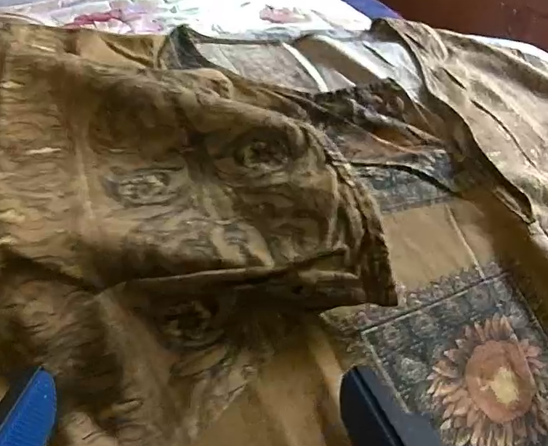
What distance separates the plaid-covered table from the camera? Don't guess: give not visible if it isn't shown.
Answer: not visible
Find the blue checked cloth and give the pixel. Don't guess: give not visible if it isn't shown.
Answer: not visible
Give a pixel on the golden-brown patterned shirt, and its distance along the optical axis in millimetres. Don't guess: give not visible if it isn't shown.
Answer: [179, 209], 144 mm
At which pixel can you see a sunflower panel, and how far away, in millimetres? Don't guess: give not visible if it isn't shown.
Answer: [492, 376], 144 mm
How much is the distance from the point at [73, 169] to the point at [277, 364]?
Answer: About 97 mm
